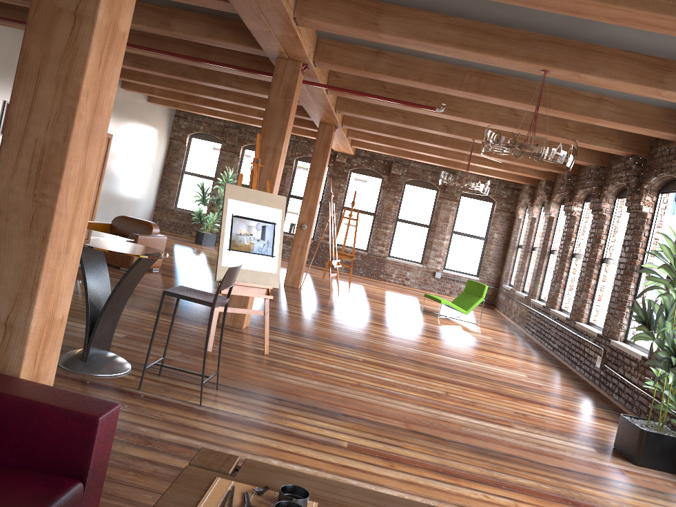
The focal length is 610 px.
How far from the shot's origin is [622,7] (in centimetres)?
367

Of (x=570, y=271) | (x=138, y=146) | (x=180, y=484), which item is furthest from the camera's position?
(x=138, y=146)

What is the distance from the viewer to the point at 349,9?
5233 millimetres

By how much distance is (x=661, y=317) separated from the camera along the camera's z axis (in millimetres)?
5470

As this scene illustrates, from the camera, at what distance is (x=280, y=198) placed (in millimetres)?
6287

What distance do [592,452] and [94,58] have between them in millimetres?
4871

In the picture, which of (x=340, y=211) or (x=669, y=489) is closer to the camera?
(x=669, y=489)

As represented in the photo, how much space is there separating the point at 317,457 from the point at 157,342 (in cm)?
239

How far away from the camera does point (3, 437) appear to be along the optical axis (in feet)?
7.53

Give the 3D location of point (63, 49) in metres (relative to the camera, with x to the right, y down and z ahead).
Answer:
(-1.11, -0.83, 2.44)

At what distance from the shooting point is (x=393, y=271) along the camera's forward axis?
1601 centimetres

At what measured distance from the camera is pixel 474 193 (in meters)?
9.94

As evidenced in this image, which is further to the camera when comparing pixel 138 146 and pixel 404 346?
pixel 138 146

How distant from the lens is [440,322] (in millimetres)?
11035

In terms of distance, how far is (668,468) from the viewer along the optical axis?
5141 mm

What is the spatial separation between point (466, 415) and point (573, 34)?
3406mm

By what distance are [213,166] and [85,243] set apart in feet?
40.8

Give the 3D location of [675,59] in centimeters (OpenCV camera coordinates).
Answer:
(283, -163, 503)

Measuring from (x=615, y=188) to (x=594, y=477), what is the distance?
18.5 ft

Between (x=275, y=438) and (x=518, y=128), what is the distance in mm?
3068

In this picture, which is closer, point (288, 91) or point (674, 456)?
point (674, 456)

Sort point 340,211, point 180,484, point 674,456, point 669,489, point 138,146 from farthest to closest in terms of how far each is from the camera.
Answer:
point 340,211 > point 138,146 > point 674,456 > point 669,489 > point 180,484

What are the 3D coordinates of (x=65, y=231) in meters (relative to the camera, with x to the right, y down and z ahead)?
(-1.15, -0.10, 2.58)
